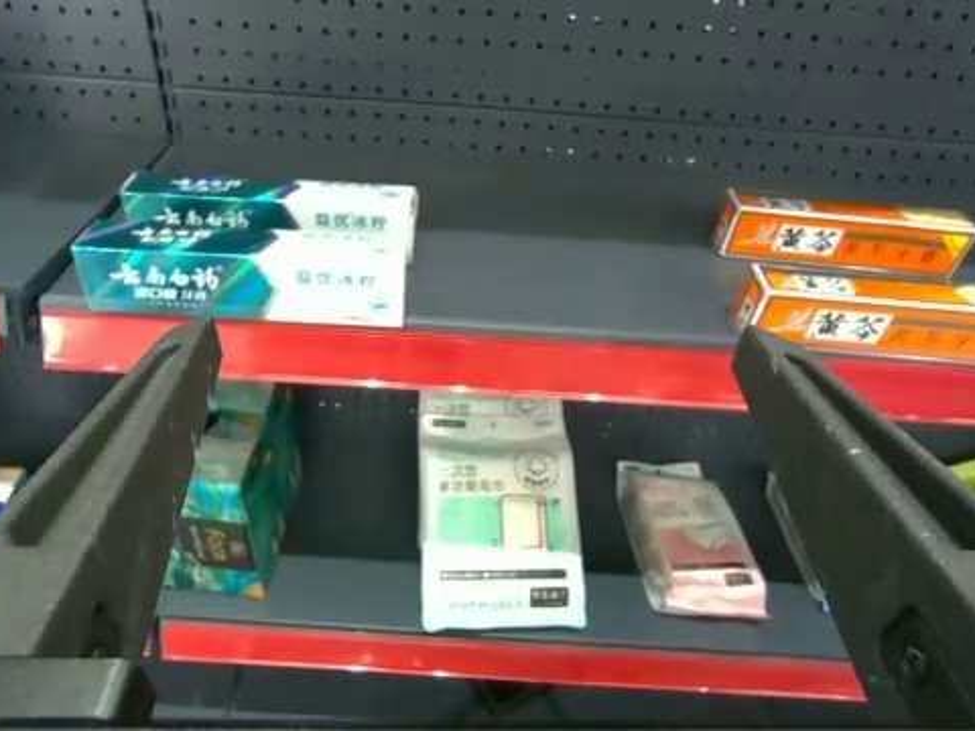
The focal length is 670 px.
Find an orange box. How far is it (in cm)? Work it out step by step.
Location: (900, 317)
Endpoints: (894, 357), (900, 280)
Span in the image = √((900 - 894)² + (357 - 280)²) = 77 px
Real span ≈ 5.2 cm
Depth = focal length × real span / span in the image = 670 × 5.2 / 77 = 45.2 cm
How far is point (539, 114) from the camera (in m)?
0.64
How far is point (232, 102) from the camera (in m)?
0.63
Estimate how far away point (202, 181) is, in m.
0.49
